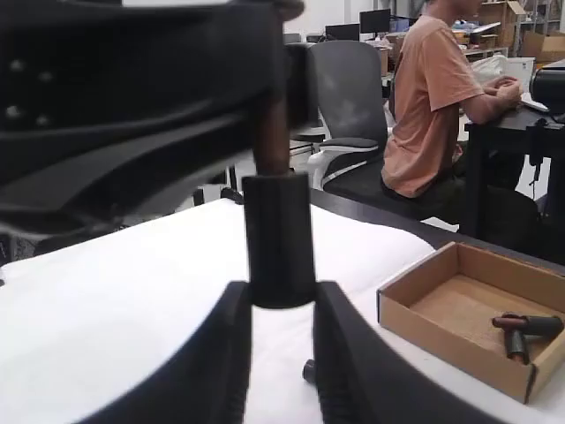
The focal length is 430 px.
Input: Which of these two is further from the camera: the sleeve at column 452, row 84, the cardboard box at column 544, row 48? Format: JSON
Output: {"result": "cardboard box"}
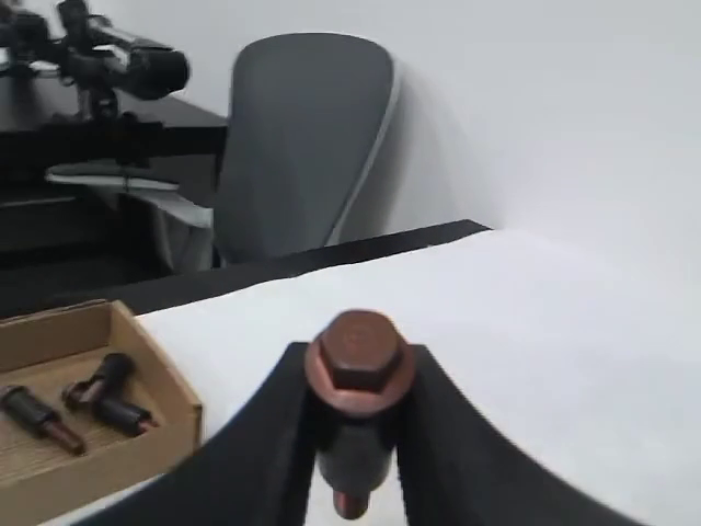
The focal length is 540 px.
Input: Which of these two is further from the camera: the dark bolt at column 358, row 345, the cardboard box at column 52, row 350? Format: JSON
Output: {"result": "cardboard box"}
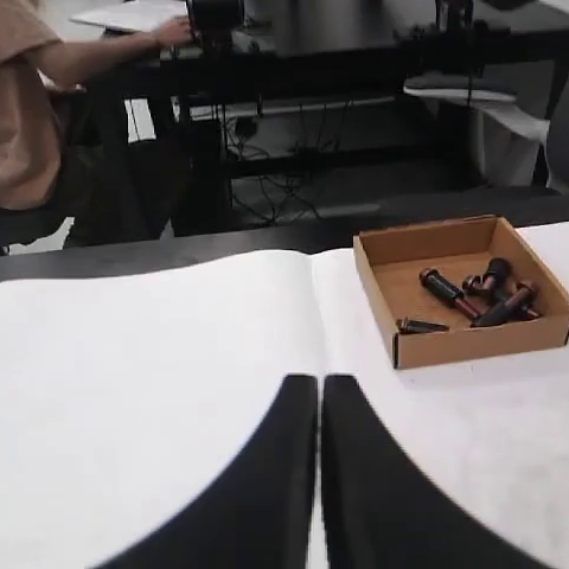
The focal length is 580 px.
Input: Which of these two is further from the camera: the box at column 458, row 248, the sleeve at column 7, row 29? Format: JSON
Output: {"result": "sleeve"}
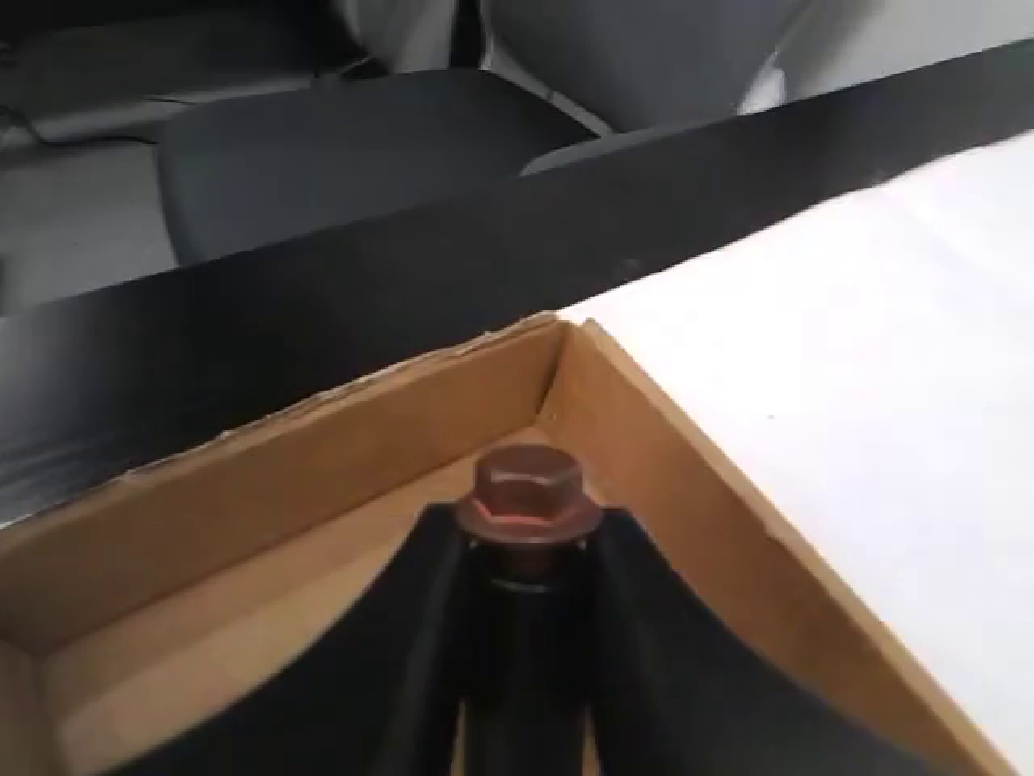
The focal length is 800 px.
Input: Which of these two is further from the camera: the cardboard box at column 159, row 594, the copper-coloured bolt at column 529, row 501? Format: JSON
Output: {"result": "cardboard box"}
